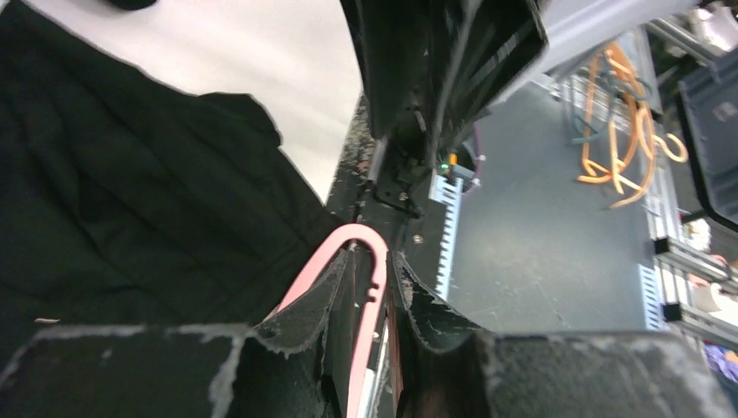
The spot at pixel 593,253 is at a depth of 56.5 centimeters.
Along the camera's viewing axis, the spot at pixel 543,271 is 51.3 centimeters out.
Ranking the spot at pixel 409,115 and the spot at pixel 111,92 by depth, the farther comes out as the spot at pixel 409,115.
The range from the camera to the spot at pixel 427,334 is 6.9 centimeters.
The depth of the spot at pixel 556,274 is 52.1 centimeters.
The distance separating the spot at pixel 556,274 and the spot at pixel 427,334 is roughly 51.7 centimeters.
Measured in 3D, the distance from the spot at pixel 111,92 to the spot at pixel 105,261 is 15.1 centimeters.
